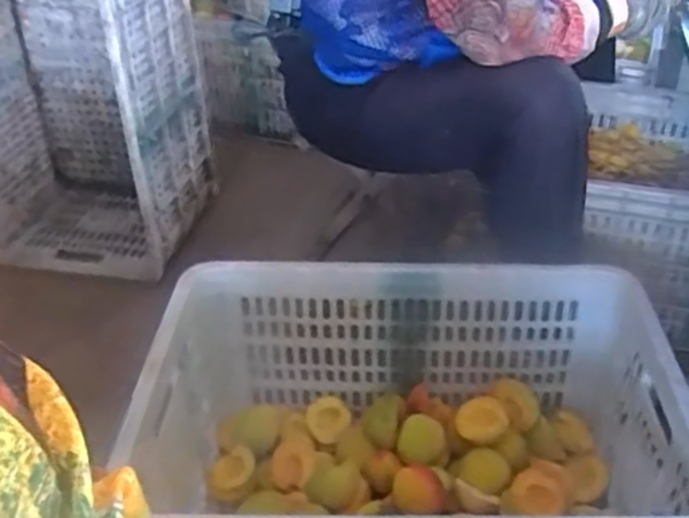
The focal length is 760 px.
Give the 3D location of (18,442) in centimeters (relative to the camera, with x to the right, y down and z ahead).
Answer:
(-11.2, 6.2, 27.3)

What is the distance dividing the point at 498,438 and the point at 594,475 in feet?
0.39

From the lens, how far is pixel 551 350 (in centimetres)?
93.3

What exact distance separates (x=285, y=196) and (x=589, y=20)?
1015mm

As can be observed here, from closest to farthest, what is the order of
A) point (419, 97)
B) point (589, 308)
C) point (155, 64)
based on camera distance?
point (589, 308)
point (419, 97)
point (155, 64)

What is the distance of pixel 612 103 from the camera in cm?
128.6

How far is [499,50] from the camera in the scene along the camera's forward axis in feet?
2.90

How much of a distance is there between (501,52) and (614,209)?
0.31 m

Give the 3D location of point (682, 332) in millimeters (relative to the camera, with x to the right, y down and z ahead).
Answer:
(513, 110, 1132)

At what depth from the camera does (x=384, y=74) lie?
3.337 ft

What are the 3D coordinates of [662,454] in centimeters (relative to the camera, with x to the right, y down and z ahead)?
(31.4, 19.1, 74.6)

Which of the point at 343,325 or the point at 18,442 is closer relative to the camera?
the point at 18,442

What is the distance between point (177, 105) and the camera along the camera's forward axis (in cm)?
132.1

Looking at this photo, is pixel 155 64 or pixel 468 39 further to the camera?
pixel 155 64

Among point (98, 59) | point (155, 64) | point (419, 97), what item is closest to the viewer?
point (419, 97)

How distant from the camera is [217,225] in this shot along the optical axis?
1.91 meters

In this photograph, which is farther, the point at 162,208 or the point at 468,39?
the point at 162,208

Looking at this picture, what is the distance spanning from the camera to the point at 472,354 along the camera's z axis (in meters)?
0.94

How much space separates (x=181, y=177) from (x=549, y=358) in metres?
0.70

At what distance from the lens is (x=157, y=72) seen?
4.019 ft

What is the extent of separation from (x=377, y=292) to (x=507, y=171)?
253 mm

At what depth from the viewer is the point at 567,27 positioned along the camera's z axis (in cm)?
89.3

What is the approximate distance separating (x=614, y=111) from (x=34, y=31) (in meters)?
1.03
